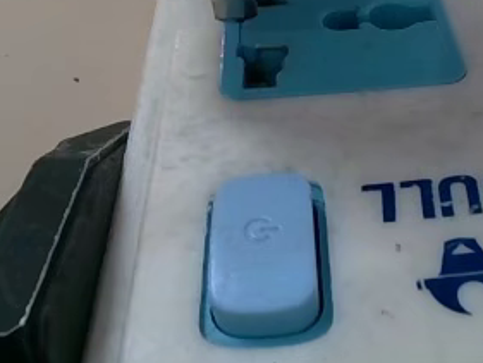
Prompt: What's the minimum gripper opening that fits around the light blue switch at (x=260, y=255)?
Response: The light blue switch at (x=260, y=255): about 1.1cm.

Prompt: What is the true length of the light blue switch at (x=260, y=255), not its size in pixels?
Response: Approximately 1.7cm.

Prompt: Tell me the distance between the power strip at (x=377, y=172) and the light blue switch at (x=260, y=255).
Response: Around 1.7cm, point to point.

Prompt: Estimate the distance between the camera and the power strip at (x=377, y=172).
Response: Maybe 7.5cm.

